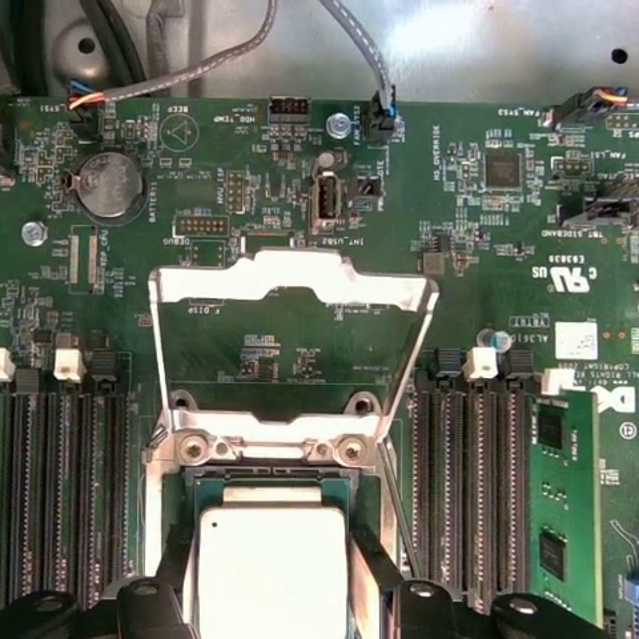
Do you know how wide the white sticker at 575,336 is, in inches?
0.5 in
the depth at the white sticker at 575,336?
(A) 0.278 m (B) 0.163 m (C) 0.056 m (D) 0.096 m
(B)
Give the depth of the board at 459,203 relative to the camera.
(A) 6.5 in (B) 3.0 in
(A)
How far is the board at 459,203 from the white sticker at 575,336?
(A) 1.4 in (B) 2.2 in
(B)
